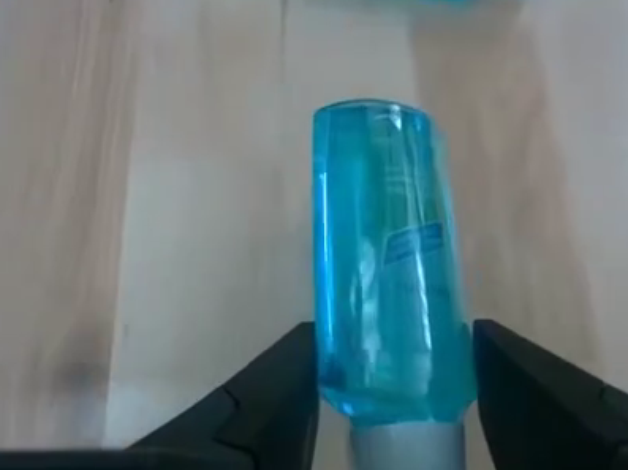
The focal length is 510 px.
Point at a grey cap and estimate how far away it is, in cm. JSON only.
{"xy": [407, 454], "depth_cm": 9.5}
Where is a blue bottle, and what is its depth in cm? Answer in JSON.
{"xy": [397, 379], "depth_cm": 9.2}
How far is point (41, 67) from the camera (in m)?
0.151
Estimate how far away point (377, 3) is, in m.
0.177
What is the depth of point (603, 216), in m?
0.163
